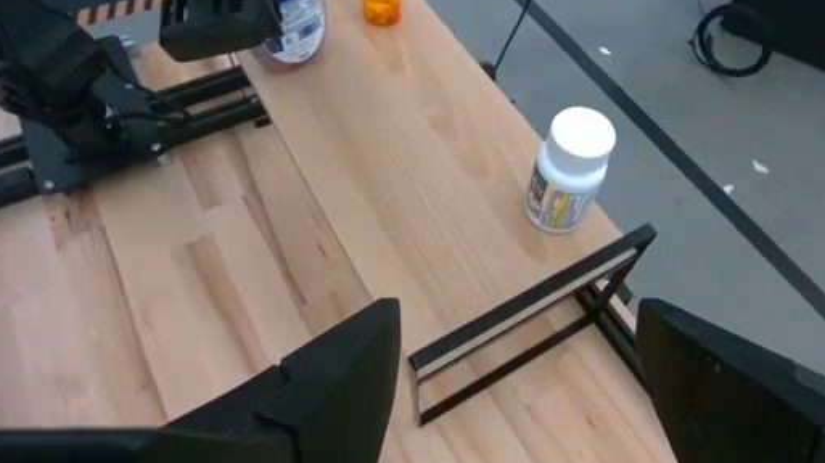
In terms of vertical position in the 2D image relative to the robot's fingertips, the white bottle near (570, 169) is further up.
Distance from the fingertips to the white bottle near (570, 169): 10.0in.
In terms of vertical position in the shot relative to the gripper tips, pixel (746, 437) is further down.
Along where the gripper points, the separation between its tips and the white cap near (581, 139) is 9.7in.
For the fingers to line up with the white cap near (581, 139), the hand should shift 2.3in right.
